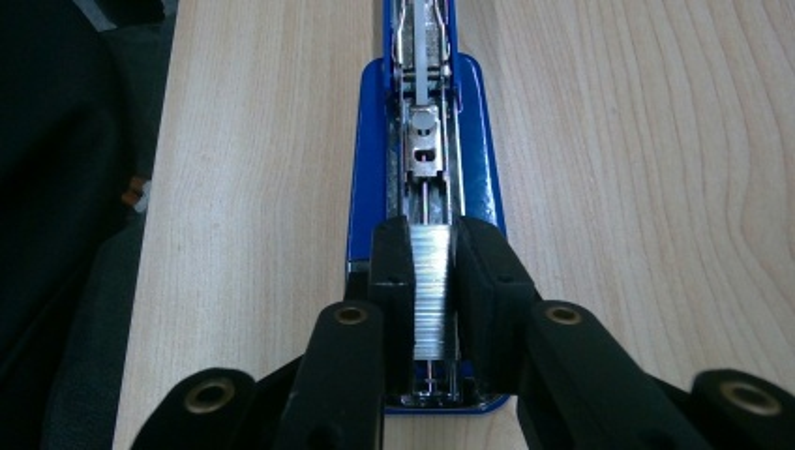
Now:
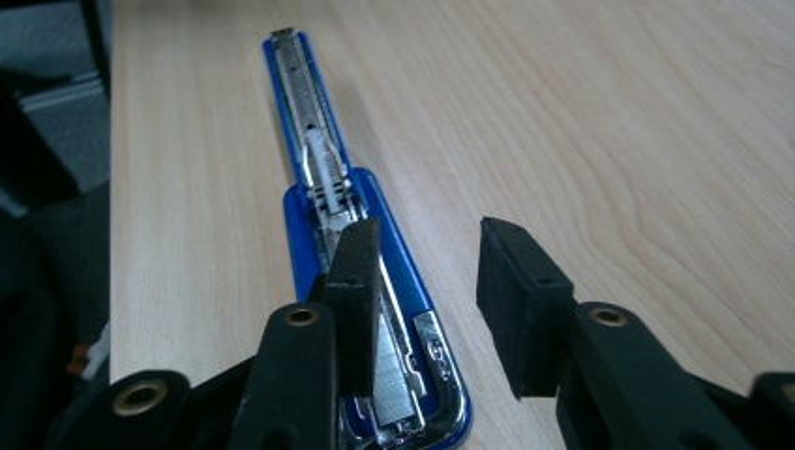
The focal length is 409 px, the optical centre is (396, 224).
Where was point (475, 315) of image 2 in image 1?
[554, 276]
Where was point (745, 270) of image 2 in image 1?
out of view
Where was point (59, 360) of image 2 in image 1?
[114, 188]
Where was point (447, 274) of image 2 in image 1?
[535, 217]
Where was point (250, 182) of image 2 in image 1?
[329, 43]
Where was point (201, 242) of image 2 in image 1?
[261, 102]
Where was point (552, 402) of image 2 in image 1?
hidden
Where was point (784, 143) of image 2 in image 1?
out of view
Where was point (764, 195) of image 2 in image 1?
out of view
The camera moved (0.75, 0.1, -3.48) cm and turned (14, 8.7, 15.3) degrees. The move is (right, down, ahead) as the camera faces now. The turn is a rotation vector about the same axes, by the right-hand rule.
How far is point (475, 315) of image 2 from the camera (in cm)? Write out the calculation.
Same point in image 1: (554, 276)
Lens distortion: small
With the camera's turn undone = (554, 276) rotated by (-14, -8.7, -15.3) degrees = (514, 340)
Parallax in x = 514 - 475 = 39 px
Pixels from centre = 514 - 396 = 118 px
Depth = (focal length · move right - pixels from centre · move ahead) / parallax = (409 · 0.75 - 118 · (-3.48)) / 39 = (306.75 - (-410.64)) / 39 = 717.39 / 39 = 18.4 cm
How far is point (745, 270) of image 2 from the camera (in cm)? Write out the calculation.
Same point in image 1: out of view, so can't triangulate
Estimated depth ≈ 18.5 cm
